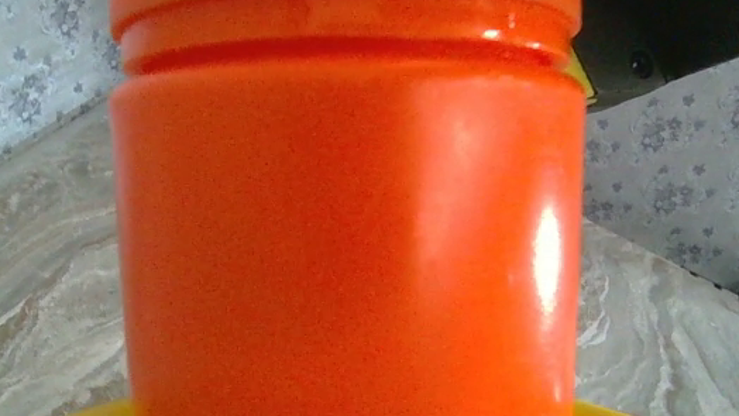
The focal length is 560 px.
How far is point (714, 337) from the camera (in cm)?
55.6
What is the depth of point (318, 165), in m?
0.046
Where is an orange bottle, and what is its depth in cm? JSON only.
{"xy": [346, 107], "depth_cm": 4.5}
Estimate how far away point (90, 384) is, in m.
0.375
